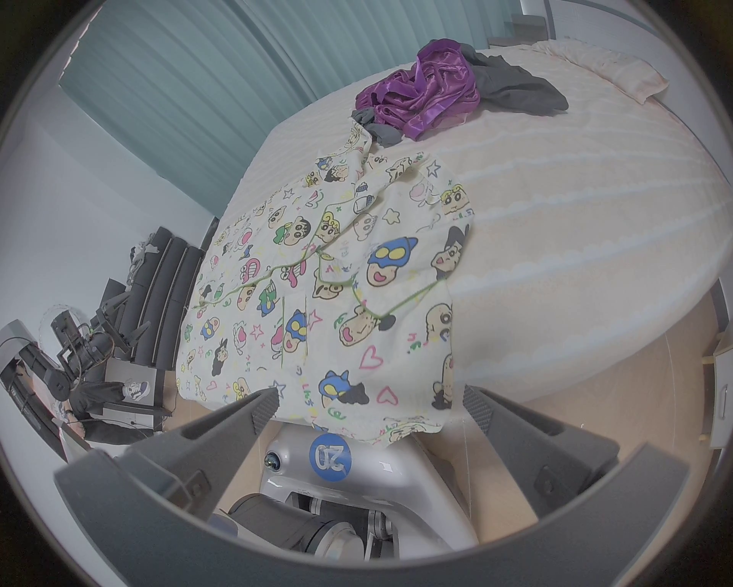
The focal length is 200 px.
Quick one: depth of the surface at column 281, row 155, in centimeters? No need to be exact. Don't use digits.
Fifty-seven centimetres.
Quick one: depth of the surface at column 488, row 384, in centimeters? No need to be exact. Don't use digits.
Fifteen centimetres.
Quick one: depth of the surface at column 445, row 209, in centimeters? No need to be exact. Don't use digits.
Twenty centimetres.
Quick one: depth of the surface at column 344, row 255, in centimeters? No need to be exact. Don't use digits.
Twenty-six centimetres.
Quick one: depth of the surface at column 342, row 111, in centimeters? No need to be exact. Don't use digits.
Fifty-five centimetres.
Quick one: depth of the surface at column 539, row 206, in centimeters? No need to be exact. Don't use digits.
Seventeen centimetres.
